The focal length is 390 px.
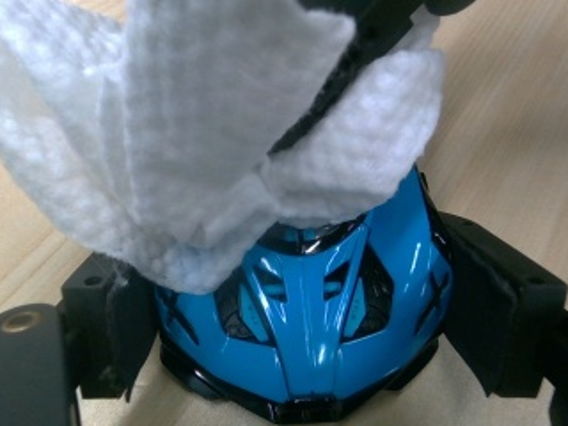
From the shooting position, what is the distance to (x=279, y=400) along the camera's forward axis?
7.7 centimetres

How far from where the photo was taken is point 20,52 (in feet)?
0.197

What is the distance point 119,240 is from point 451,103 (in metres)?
0.129

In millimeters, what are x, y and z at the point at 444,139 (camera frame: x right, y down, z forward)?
(55, -26, 137)

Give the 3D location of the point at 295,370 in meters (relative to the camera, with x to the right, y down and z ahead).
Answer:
(0.002, 0.032, 0.078)

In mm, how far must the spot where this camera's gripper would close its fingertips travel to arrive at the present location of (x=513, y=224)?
68

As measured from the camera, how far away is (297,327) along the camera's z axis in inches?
3.12

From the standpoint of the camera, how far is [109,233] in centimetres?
6.9

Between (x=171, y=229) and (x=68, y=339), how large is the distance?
2.4cm

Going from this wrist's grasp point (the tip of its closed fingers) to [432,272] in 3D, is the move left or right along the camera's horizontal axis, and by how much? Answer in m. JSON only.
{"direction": "right", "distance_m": 0.027}

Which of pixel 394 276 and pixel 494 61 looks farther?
pixel 494 61

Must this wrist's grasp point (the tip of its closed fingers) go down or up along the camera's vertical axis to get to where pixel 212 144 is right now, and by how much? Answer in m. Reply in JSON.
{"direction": "up", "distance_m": 0.018}

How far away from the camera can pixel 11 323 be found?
0.055m

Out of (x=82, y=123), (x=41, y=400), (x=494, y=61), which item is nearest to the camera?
(x=41, y=400)

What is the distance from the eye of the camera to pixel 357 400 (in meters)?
0.074

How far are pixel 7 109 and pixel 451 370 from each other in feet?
0.369

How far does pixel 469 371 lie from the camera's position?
0.098 meters

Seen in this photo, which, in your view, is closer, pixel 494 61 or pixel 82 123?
pixel 82 123

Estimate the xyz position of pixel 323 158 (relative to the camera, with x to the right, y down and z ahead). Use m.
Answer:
(0.007, -0.010, 0.070)

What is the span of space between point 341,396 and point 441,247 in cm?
3.5

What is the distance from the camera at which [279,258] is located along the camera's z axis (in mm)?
77

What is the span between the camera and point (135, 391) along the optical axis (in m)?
0.091

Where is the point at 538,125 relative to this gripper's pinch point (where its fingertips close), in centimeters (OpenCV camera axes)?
(8.9, -3.9, 3.0)

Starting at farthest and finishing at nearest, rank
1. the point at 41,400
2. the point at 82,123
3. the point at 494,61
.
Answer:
1. the point at 494,61
2. the point at 82,123
3. the point at 41,400

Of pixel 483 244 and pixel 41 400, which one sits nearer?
pixel 41 400

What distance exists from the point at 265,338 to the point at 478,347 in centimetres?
4.0
